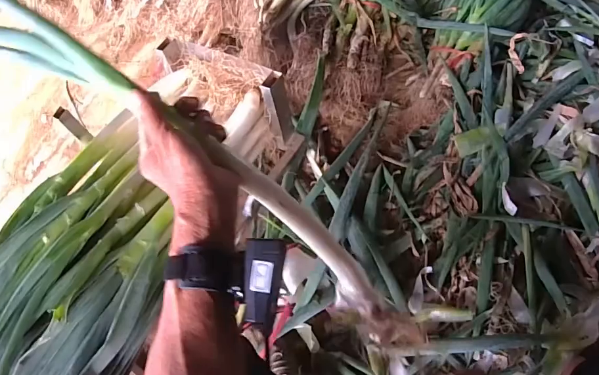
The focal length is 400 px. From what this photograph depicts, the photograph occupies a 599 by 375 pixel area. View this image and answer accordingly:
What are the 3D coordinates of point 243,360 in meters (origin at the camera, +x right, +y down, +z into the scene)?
(-0.051, 0.150, 0.328)

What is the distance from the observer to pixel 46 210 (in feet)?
1.963

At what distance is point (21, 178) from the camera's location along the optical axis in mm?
1169

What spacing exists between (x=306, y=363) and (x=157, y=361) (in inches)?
22.40

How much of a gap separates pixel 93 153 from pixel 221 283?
19.68 inches

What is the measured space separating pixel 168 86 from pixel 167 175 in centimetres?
52.6

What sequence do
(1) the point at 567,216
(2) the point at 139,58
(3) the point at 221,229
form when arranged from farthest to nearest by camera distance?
(2) the point at 139,58 → (1) the point at 567,216 → (3) the point at 221,229

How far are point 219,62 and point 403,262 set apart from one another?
555 millimetres

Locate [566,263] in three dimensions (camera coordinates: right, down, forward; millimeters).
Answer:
(564, 143, 705)

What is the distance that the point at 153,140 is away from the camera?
34.7 cm

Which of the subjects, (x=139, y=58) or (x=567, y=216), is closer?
(x=567, y=216)

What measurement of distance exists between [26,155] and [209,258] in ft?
4.217

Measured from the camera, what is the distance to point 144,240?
57.9 cm

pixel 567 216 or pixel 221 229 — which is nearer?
pixel 221 229

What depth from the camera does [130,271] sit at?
0.558 metres

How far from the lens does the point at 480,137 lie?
0.847 metres

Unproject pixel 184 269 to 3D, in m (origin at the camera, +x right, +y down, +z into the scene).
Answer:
(-0.094, 0.064, 0.313)

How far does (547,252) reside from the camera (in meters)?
0.728

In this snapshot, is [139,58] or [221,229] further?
[139,58]

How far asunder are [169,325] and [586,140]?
0.866 meters

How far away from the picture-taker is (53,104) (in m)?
1.271

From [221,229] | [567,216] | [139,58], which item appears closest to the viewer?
[221,229]

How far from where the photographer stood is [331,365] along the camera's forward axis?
75.6 cm
